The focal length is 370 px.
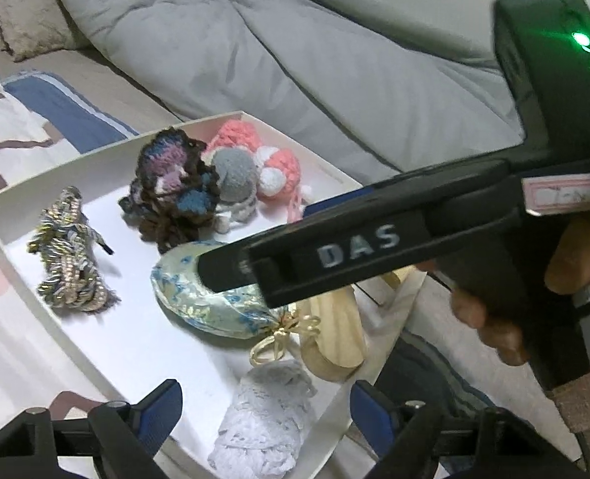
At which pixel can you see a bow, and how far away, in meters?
(281,324), 0.239 meters

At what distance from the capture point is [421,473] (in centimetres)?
6.2

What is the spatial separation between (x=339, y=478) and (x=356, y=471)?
15 millimetres

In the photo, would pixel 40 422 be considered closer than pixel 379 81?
Yes

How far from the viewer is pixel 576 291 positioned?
0.312 feet

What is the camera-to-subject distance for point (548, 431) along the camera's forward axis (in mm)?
293

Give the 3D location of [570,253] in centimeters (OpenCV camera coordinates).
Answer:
(8.7, 0.0, 9.3)

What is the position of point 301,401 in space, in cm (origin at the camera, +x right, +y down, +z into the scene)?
(0.5, 9.0, 19.1)

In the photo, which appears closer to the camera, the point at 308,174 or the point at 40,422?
the point at 40,422

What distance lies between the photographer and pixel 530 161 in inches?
3.28

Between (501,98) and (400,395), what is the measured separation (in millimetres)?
548

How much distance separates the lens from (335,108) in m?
0.406

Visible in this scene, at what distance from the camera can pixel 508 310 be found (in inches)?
4.93

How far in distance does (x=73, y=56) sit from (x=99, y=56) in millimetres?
51

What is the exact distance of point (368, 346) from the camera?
0.900 ft

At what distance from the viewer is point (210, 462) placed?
0.523 ft

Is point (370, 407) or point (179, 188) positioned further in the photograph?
point (179, 188)

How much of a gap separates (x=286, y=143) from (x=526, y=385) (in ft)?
1.272
